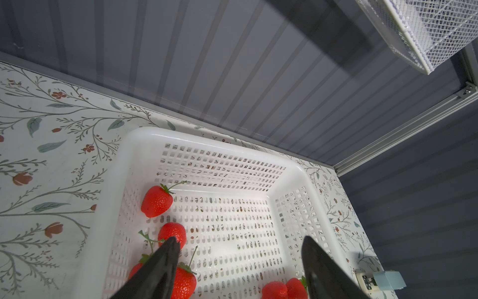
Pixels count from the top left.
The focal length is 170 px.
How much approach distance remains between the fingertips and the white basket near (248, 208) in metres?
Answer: 0.209 meters
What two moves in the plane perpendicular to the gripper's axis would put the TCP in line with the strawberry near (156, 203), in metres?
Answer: left by 0.120 meters; down by 0.089 meters
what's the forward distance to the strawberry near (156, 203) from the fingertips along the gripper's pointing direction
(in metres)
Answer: 0.123 meters
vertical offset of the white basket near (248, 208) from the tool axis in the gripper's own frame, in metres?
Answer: down by 0.183 meters
